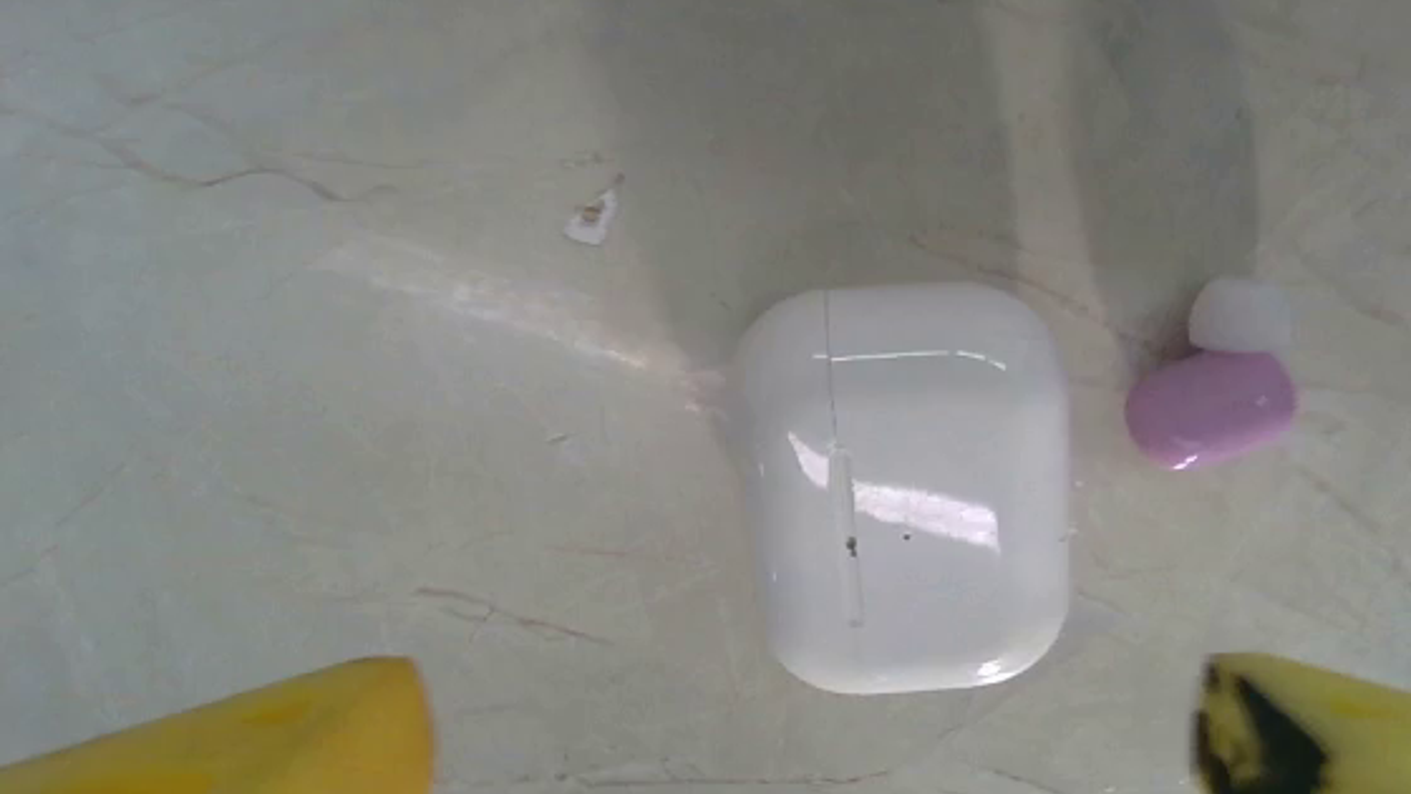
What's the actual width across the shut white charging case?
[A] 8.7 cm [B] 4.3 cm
B

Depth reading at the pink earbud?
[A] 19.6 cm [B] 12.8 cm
B

